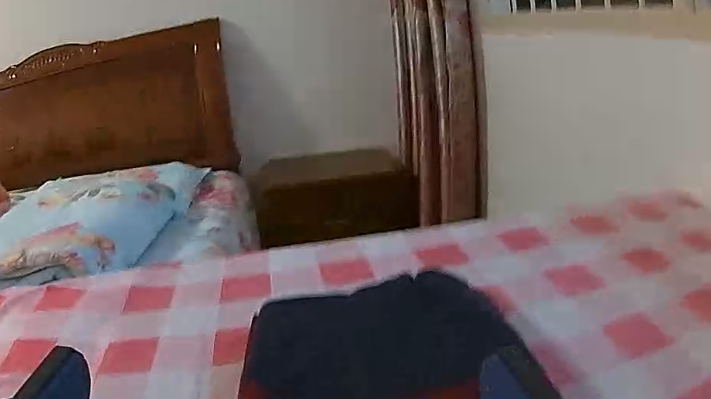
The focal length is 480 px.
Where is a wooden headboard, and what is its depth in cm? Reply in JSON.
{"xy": [86, 117], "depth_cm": 170.5}
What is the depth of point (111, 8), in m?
1.671
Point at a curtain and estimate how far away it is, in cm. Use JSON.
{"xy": [433, 17], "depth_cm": 131.9}
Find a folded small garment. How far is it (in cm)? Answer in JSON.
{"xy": [372, 387], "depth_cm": 26.4}
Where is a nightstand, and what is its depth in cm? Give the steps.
Pixel: (333, 194)
Opposite edges: (254, 205), (417, 185)
Span in the image = √((417 − 254)² + (205 − 185)²) = 164 px
True span ≈ 55.6 cm
Depth = focal length × true span ÷ span in the image = 480 × 55.6 ÷ 164 = 162.7 cm
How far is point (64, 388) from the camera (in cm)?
8.9
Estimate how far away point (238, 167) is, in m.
1.782
